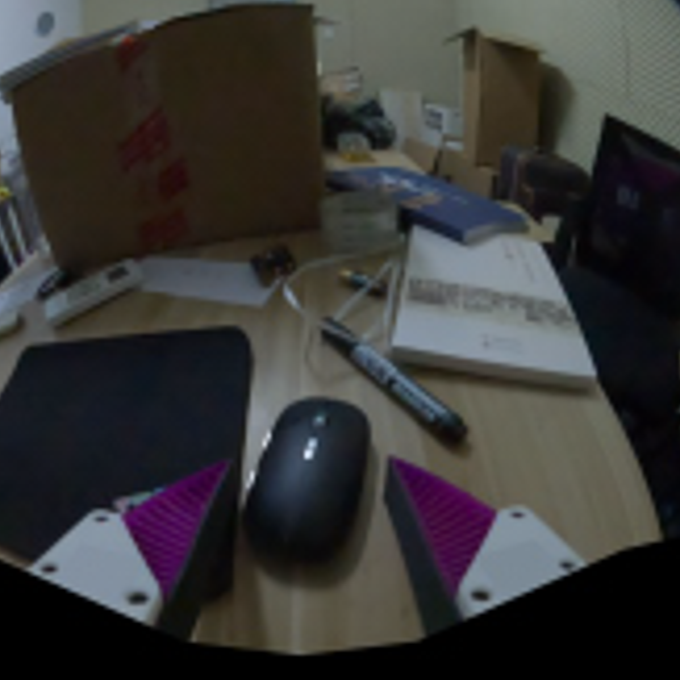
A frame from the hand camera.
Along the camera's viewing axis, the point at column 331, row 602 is 14.4 cm out.
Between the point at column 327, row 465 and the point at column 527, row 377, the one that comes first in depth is the point at column 327, row 465.
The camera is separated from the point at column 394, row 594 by 14.7 cm.
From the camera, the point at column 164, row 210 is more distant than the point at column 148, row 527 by 30.9 cm.
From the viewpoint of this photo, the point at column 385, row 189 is 50.3 cm away.
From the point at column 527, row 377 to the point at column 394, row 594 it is 17.8 cm.
